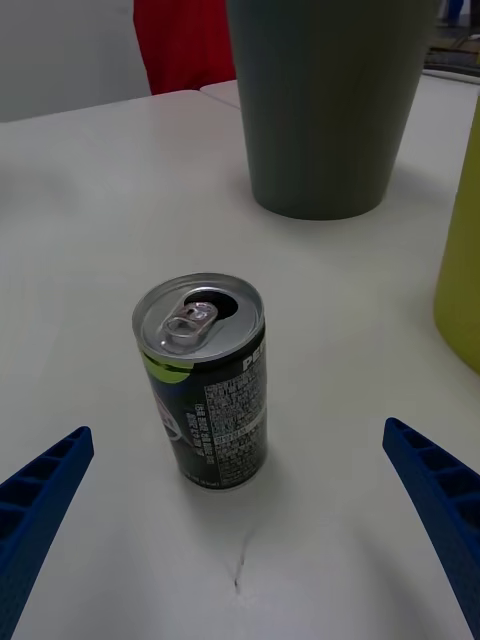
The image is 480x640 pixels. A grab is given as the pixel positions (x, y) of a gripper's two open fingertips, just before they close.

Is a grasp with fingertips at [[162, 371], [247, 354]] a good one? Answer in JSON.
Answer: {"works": false, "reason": "too_narrow"}

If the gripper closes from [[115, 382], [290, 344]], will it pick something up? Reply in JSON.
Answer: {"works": true}

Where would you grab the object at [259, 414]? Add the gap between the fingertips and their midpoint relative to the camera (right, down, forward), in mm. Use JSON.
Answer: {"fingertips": [[120, 373], [287, 350]], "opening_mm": 75, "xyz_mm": [-13, 17, 175]}

